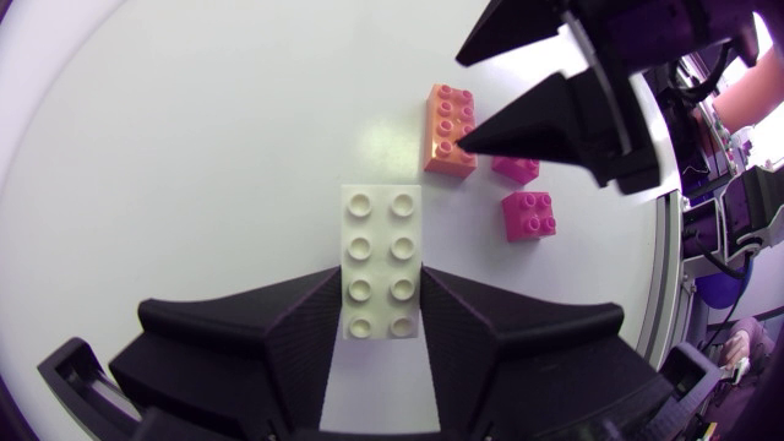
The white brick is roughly 1.3 in across.
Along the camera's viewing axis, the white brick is 4.3 in out.
